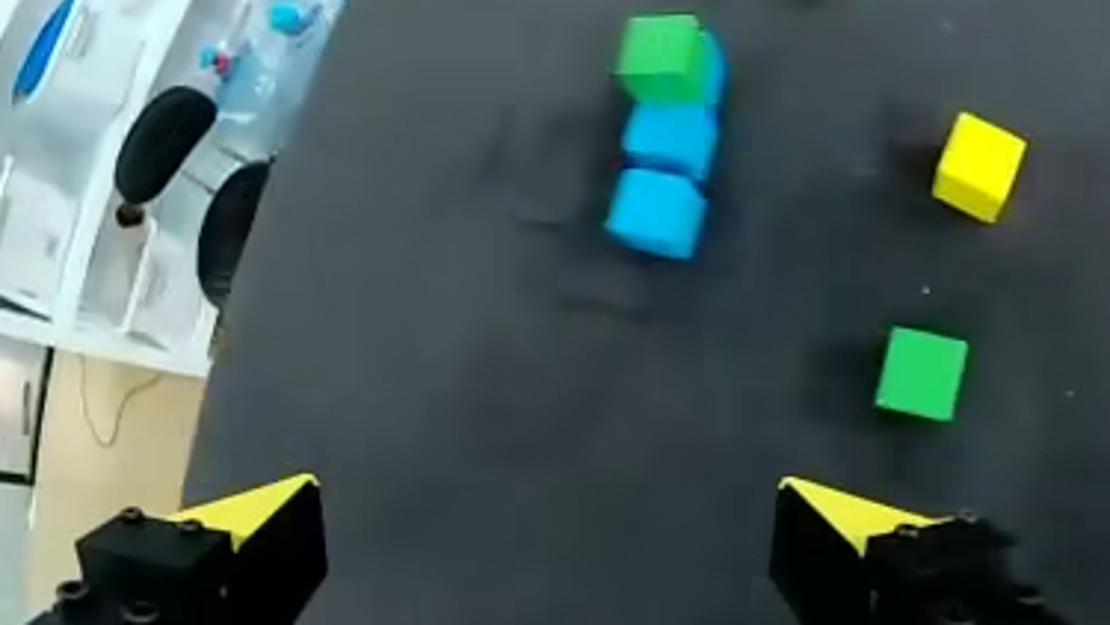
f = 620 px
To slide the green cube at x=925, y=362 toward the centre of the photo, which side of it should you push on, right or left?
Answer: right
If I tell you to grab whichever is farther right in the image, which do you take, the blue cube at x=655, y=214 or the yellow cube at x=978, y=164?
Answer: the yellow cube
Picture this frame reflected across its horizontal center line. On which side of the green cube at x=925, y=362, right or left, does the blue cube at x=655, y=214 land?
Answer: left
